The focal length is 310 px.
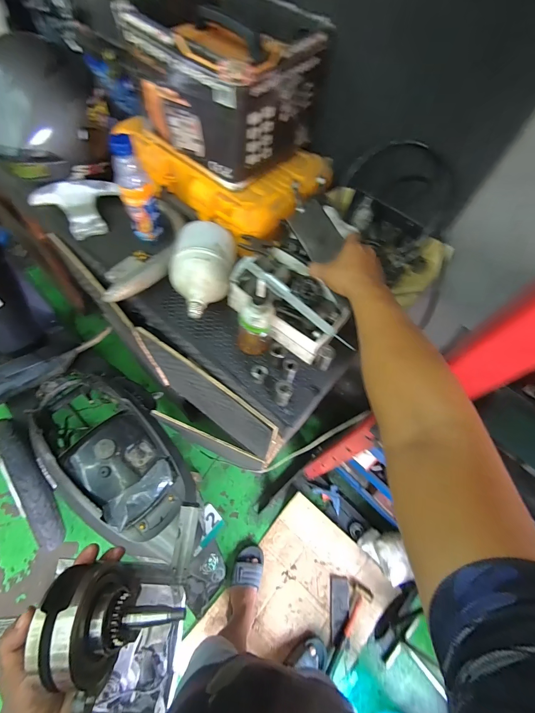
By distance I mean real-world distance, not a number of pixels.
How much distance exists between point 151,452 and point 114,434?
0.399 feet

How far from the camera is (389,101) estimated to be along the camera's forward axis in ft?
2.05

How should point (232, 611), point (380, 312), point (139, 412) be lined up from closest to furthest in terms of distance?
1. point (380, 312)
2. point (139, 412)
3. point (232, 611)

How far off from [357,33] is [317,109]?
13.6 cm

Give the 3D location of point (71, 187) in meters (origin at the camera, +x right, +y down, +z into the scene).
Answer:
(-0.454, -0.391, 0.699)

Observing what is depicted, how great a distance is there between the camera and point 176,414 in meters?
1.47

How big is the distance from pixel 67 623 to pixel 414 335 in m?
0.45

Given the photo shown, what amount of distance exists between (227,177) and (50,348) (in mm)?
1243

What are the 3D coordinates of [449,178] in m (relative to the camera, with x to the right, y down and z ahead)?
(0.362, -0.355, 0.622)

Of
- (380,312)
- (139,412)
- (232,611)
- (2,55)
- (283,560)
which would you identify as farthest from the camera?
(283,560)

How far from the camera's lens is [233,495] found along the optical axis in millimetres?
1339

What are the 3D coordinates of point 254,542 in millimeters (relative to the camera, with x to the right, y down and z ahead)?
(-56, 761, 1262)

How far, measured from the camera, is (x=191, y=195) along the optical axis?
2.186ft

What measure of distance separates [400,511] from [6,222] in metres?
2.27

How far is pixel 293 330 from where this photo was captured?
591 millimetres

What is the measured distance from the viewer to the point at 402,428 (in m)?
0.32

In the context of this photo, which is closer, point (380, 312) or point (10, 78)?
point (380, 312)

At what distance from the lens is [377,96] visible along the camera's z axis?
0.63m

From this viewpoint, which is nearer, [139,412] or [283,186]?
[283,186]

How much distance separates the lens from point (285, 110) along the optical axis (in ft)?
1.91

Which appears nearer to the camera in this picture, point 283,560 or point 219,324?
point 219,324

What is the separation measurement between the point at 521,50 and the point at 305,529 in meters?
1.45

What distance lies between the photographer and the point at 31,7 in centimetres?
89.9
